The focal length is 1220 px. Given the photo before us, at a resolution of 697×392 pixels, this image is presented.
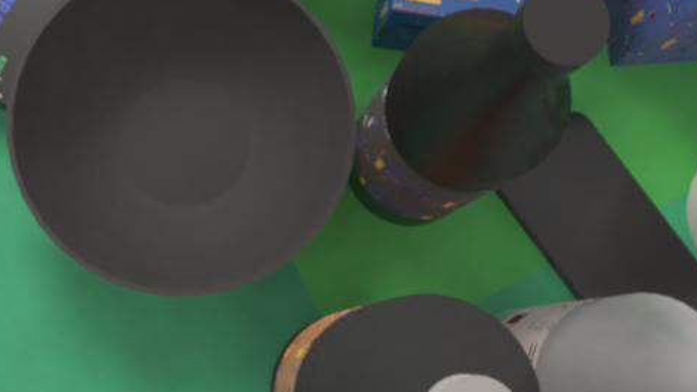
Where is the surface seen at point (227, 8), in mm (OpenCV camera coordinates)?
(-67, -104, 669)

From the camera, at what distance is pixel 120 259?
641 millimetres

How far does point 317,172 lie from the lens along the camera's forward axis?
2.173 ft

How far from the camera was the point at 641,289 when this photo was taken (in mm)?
704

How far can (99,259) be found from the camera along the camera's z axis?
2.063ft

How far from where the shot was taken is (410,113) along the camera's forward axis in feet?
1.673

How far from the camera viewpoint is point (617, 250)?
0.705 metres

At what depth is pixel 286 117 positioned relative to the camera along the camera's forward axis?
684mm

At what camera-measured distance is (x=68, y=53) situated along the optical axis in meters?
0.653

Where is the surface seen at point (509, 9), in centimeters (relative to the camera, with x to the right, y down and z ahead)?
(8.5, -9.8, 64.2)
